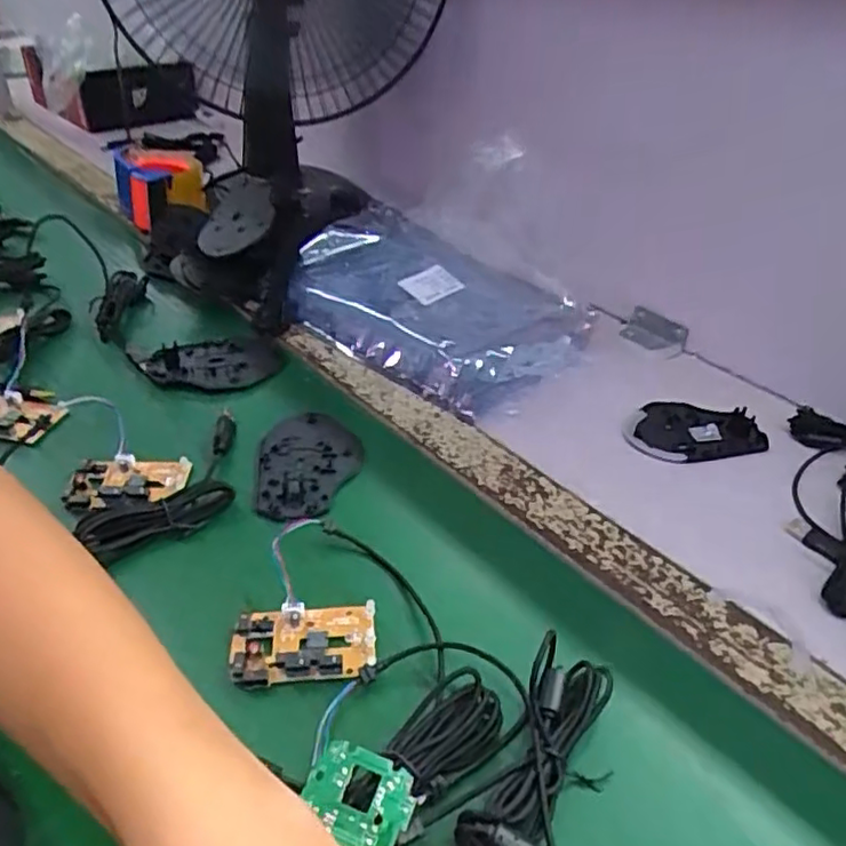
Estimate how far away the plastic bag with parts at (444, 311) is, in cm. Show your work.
Edges: (305, 246), (552, 376)
True size: about 26.1 cm
Size in the image = sqrt((552 - 305)^2 + (376 - 246)^2) = 279 px
Focal length: about 710 px
Distance from the camera = focal length * true size / size in the image = 710 * 26.1 / 279 = 66.4 cm
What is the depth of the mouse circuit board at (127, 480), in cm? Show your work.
Edges: (64, 490), (192, 470)
True size: about 8.9 cm
Size in the image = sqrt((192 - 64)^2 + (490 - 470)^2) = 130 px
Distance from the camera = focal length * true size / size in the image = 710 * 8.9 / 130 = 48.6 cm
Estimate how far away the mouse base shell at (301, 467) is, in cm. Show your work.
Edges: (308, 412), (308, 518)
True size: about 7.6 cm
Size in the image = 518 - 412 = 106 px
Distance from the camera = focal length * true size / size in the image = 710 * 7.6 / 106 = 50.9 cm
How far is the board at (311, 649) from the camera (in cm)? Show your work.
Edges: (228, 648), (376, 638)
True size: about 8.1 cm
Size in the image = sqrt((376 - 228)^2 + (648 - 638)^2) = 148 px
Distance from the camera = focal length * true size / size in the image = 710 * 8.1 / 148 = 38.9 cm
